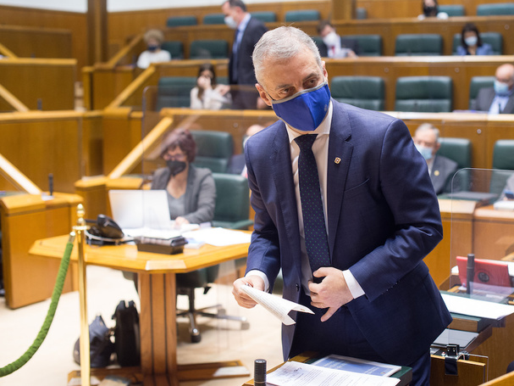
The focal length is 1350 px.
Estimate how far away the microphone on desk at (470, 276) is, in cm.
397.5
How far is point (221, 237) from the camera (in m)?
6.520
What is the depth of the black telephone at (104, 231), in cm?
625.0
